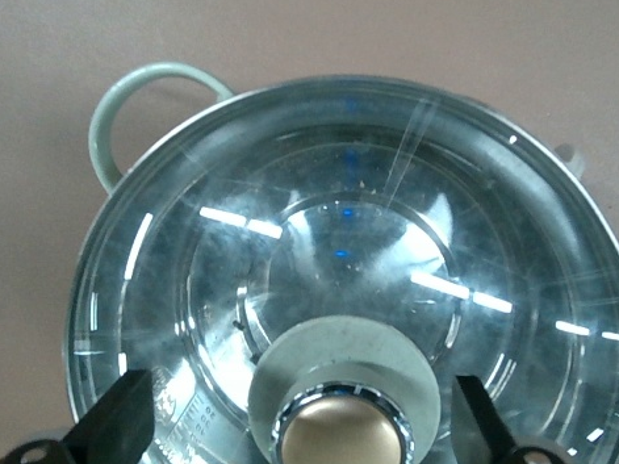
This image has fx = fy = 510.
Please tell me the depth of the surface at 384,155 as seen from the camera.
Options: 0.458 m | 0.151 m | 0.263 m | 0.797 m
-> 0.263 m
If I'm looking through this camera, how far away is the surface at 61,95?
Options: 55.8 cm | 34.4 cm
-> 34.4 cm
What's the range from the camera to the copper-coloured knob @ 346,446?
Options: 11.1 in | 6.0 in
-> 6.0 in
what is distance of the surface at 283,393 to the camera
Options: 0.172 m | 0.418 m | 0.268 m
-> 0.172 m
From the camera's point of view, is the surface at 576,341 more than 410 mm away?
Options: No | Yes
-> No
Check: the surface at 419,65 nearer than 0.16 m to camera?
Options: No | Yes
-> No
